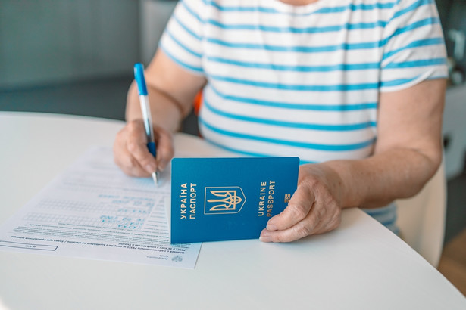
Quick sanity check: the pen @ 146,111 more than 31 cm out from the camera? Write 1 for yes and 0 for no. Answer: 1
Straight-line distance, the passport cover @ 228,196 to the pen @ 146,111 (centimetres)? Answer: about 18.8 cm
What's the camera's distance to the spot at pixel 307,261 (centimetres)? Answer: about 61.8 cm
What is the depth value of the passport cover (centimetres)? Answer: about 62.1 cm
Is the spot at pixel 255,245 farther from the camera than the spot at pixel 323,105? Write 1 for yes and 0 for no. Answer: 0
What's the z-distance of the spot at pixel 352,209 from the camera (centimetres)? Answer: about 71.0 cm
